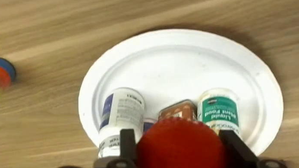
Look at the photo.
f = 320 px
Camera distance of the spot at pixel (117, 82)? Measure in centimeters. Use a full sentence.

The z-distance from the camera to the spot at pixel (117, 82) is 34.9 centimeters.

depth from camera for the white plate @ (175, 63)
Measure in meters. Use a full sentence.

In camera coordinates, the white plate @ (175, 63) has a depth of 0.330 meters.

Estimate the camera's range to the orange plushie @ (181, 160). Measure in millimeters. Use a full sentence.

The orange plushie @ (181, 160) lies at roughly 142 millimeters from the camera.

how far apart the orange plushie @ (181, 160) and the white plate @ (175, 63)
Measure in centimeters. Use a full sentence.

The distance from the orange plushie @ (181, 160) to the white plate @ (175, 63) is 19.7 centimeters.

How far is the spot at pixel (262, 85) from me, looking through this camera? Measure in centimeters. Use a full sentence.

The camera sees the spot at pixel (262, 85) at a depth of 31.8 centimeters.

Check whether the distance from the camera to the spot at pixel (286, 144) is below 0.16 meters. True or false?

false

